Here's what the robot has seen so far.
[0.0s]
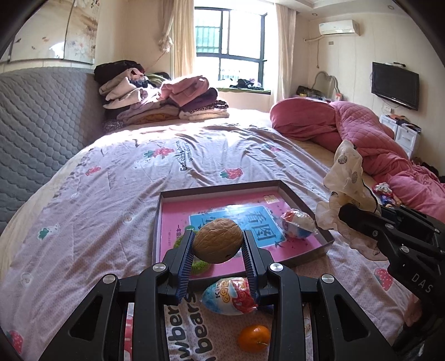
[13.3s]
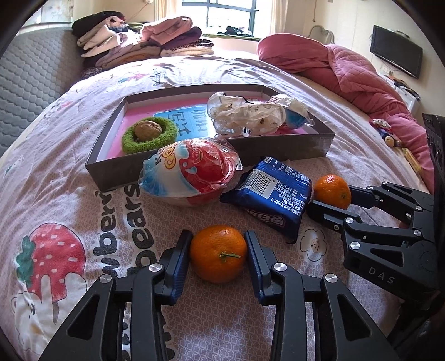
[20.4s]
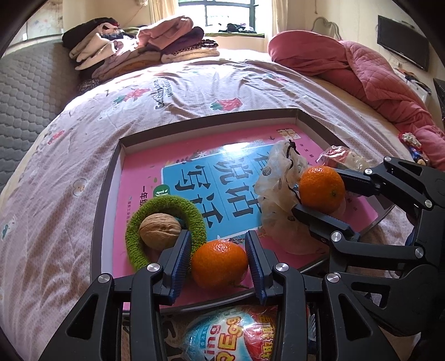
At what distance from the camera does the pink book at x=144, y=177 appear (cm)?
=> 20
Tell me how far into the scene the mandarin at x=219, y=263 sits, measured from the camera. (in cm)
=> 10
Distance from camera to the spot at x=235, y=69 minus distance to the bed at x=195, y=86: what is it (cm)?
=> 11
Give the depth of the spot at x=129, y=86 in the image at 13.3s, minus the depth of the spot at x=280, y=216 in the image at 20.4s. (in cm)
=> 25
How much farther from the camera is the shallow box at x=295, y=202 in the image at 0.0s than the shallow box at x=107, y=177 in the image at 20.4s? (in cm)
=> 21
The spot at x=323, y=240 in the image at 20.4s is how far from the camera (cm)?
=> 10
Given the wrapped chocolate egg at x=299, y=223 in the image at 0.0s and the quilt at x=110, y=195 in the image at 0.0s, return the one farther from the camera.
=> quilt
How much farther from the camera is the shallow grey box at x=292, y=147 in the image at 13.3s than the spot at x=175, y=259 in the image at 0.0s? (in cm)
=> 10
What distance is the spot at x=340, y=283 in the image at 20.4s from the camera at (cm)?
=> 6
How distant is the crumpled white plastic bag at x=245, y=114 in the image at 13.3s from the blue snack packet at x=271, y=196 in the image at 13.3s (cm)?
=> 9
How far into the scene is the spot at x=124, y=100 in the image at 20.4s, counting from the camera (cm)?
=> 38
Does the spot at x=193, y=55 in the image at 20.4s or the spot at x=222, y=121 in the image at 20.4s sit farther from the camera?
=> spot at x=193, y=55 in the image at 20.4s
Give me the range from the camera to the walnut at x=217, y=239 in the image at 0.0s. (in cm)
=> 10
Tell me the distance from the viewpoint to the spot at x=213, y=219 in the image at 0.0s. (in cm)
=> 34
